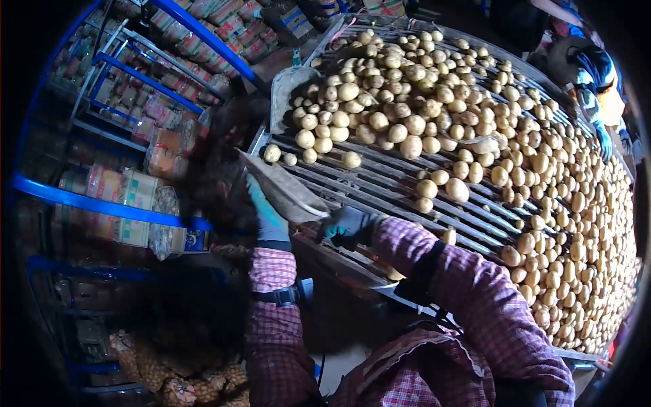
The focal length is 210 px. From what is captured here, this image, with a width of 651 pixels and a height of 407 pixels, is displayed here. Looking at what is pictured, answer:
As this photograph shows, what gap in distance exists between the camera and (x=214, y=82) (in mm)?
1859

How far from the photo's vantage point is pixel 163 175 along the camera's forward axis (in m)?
1.213

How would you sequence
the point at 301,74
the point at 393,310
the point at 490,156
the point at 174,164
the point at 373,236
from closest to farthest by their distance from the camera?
1. the point at 373,236
2. the point at 490,156
3. the point at 301,74
4. the point at 393,310
5. the point at 174,164

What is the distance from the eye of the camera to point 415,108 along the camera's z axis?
0.471 metres

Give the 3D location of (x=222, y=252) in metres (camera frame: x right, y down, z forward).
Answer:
(-0.774, 0.287, 1.304)

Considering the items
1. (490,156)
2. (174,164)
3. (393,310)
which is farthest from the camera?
(174,164)

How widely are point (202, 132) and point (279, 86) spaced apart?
4.520ft

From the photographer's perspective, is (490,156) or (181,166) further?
(181,166)

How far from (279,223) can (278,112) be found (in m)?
0.415

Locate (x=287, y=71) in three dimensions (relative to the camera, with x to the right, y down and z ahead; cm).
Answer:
(-14.8, -46.2, 56.3)

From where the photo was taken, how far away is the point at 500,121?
391 millimetres

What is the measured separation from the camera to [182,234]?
34.65 inches

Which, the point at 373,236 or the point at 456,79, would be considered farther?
the point at 456,79

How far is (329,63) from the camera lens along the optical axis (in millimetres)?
639

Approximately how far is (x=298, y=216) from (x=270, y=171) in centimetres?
19.1

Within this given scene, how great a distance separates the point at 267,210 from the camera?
0.393 metres

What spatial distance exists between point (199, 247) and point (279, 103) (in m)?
0.884

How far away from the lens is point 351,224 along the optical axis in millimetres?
393

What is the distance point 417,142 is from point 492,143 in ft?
0.691

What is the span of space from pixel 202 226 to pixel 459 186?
1.174m

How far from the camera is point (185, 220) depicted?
887 millimetres

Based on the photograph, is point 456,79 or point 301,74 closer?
point 456,79

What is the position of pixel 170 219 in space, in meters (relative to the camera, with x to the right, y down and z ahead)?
(-0.826, 0.039, 0.832)
